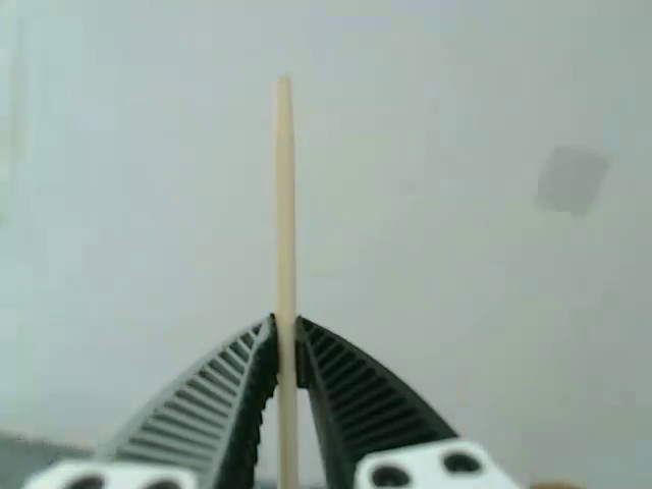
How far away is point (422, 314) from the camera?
17.56 inches

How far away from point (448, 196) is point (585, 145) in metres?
0.117

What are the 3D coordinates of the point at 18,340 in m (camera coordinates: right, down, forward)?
(-0.294, 0.097, 0.455)

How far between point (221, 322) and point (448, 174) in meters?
0.253

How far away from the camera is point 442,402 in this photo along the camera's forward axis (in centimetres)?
48.1

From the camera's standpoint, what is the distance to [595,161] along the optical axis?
392mm

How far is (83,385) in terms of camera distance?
470 mm

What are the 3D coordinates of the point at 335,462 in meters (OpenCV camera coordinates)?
(0.003, 0.039, 0.082)

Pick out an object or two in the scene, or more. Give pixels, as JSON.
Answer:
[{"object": "chopstick", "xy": [285, 205]}]

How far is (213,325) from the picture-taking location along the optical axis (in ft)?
1.491

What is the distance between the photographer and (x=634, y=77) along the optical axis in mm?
366

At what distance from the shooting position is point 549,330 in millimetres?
449

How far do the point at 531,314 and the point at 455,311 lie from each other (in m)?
0.071

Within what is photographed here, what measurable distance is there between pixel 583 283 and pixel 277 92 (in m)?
0.325

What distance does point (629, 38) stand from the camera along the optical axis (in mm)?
355
